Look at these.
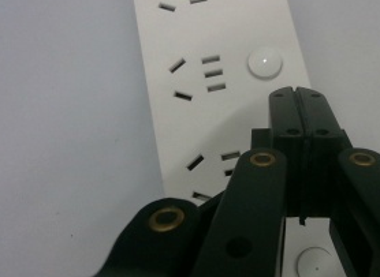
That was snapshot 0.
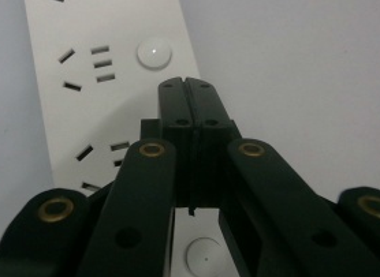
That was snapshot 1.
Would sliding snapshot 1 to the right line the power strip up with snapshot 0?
Yes

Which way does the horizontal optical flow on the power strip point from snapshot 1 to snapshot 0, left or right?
Right

